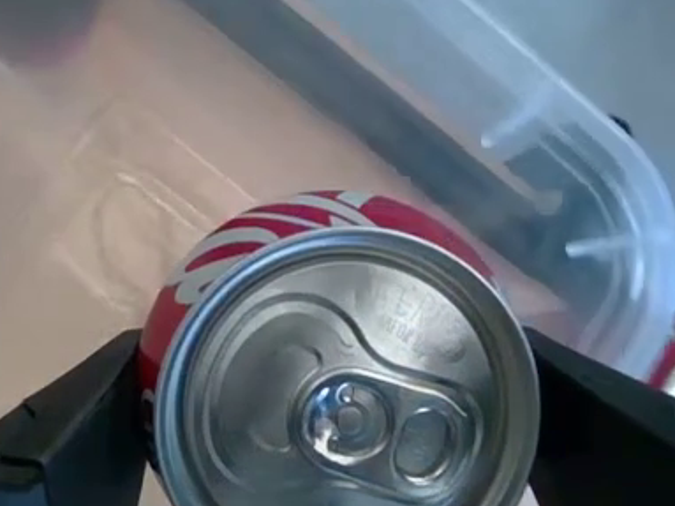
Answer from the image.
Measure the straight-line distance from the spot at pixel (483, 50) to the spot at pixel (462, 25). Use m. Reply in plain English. It comes to 0.016 meters.
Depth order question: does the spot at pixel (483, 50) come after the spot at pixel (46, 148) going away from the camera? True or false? True.
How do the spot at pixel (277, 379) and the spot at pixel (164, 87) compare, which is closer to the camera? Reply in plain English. The spot at pixel (277, 379), it seems.
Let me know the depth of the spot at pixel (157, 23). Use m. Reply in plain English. I'd say 0.255 meters.
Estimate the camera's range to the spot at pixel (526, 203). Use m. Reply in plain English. The depth is 0.289 meters.
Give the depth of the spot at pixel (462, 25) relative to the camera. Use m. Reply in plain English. 0.290 meters, roughly.
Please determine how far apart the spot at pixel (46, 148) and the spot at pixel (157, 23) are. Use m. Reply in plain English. 0.076 meters
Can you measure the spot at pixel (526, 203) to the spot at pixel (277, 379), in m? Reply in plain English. I get 0.232 meters.
